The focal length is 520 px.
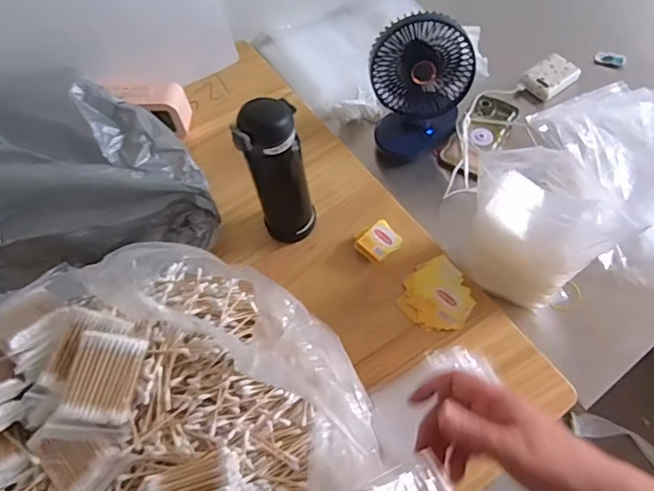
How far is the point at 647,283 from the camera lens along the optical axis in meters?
0.679

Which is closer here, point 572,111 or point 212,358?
point 212,358

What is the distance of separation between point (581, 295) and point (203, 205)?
19.96 inches

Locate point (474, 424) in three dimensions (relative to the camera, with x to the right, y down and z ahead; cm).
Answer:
(10.3, 12.4, 36.1)

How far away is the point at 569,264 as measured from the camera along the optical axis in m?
0.526

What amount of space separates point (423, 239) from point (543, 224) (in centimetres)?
19.9

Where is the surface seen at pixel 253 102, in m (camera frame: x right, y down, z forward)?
(-0.075, -0.147, 0.537)

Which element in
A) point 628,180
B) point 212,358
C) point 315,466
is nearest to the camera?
point 315,466

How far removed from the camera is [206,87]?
2.811 ft

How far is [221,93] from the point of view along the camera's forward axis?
851mm

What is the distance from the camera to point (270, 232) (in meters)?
0.703

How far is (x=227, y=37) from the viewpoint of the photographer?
0.841m

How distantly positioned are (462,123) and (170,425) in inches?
23.69

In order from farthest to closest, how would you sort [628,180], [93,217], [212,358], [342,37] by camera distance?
1. [342,37]
2. [628,180]
3. [93,217]
4. [212,358]

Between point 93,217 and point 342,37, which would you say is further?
point 342,37

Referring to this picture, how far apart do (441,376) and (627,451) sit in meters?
0.833

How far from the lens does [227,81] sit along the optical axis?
0.858 metres

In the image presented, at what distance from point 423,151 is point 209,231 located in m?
0.362

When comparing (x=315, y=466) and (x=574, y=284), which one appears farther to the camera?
(x=574, y=284)

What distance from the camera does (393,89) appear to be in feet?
2.479

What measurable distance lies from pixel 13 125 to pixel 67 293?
0.239 meters

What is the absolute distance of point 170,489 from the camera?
0.448 metres

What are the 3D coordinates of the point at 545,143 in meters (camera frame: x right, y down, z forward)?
(0.345, -0.161, 0.788)
